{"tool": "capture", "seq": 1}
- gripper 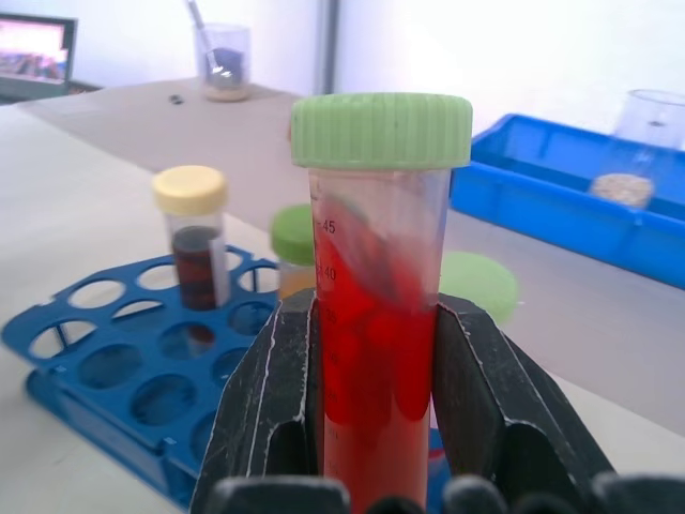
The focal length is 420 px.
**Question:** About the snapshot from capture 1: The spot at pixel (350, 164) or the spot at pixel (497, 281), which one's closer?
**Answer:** spot at pixel (350, 164)

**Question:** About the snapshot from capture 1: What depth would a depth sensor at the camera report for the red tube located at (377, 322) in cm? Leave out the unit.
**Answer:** 7.8

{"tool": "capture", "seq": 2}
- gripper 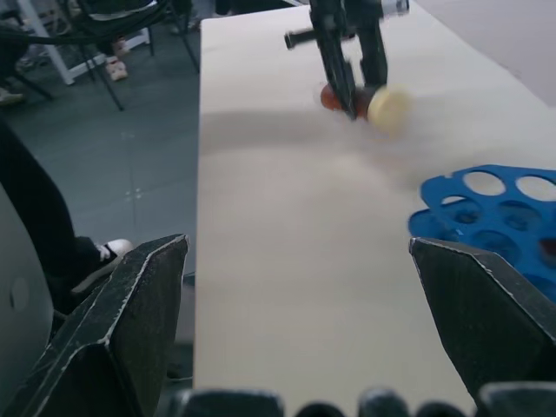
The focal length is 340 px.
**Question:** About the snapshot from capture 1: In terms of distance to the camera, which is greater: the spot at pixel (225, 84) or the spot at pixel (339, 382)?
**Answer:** spot at pixel (225, 84)

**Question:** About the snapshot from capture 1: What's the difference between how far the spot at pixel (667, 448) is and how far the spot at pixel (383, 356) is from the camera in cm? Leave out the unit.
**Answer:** 14.6

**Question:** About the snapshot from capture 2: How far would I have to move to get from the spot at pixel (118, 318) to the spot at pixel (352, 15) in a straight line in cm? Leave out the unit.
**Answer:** 30.5

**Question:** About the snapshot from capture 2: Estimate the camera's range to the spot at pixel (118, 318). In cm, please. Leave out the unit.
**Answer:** 5.9

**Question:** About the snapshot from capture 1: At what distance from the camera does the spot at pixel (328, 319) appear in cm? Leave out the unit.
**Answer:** 8.3

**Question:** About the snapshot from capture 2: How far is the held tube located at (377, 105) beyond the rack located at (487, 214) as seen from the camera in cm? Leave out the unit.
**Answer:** 5.7

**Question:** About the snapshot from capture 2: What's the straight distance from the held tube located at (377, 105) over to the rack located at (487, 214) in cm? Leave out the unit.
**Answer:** 12.3

